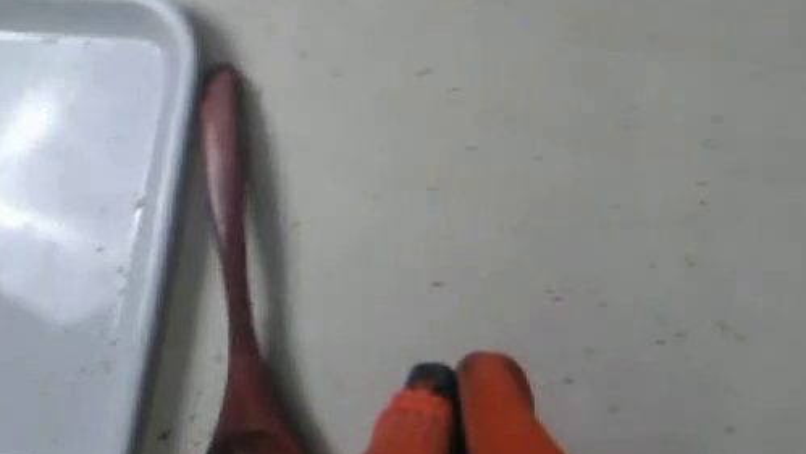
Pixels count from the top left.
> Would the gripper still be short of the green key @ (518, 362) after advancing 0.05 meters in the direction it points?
No green key visible.
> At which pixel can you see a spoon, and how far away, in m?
(243, 406), 0.255 meters
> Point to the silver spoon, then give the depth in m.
Not in frame.
